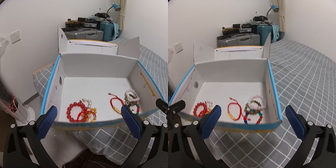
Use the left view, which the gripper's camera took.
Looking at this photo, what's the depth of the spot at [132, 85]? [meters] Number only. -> 0.338
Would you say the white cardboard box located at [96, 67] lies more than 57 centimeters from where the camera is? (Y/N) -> N
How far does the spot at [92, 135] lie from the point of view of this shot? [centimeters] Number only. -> 21.1
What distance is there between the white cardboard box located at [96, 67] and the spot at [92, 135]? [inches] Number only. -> 10.1
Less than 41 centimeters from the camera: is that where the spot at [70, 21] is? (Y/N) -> N
